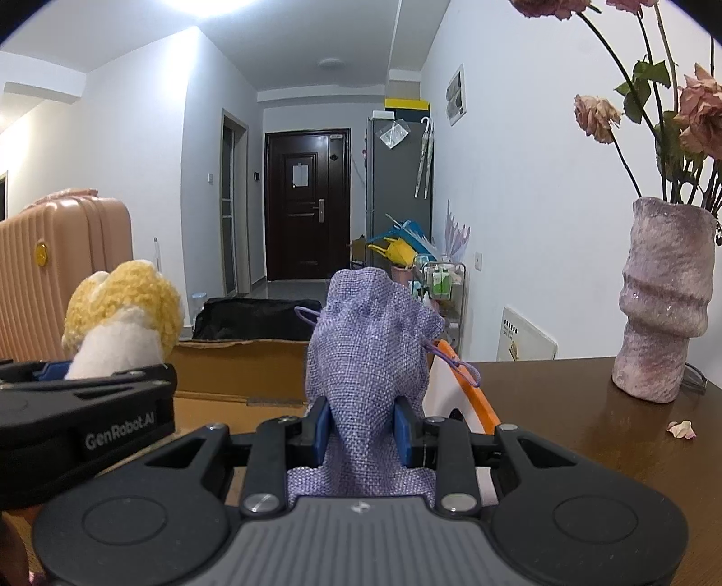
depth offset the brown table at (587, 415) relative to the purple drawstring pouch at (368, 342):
13 cm
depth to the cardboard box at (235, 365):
31 cm
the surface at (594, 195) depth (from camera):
66 cm
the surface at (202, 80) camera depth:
211 cm
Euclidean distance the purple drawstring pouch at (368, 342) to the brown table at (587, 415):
29 cm
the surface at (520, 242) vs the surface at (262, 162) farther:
the surface at (262, 162)
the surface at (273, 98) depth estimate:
357 cm
